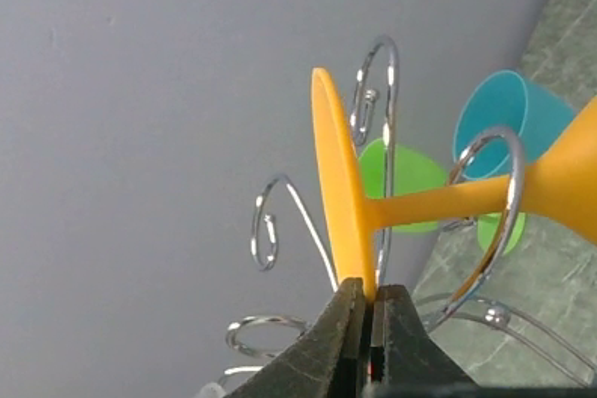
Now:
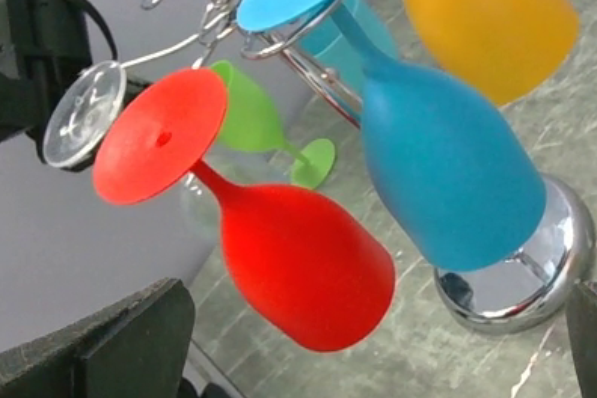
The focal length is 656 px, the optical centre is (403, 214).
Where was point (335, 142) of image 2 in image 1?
hidden
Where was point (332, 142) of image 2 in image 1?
hidden
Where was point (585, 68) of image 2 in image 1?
out of view
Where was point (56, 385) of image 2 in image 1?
on the gripper
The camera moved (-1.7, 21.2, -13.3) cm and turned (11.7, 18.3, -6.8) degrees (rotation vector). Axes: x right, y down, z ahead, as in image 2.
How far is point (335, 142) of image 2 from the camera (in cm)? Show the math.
In image 1: hidden, so can't triangulate
Depth: about 81.5 cm
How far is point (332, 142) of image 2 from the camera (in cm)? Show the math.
In image 1: hidden, so can't triangulate
Depth: about 81.8 cm
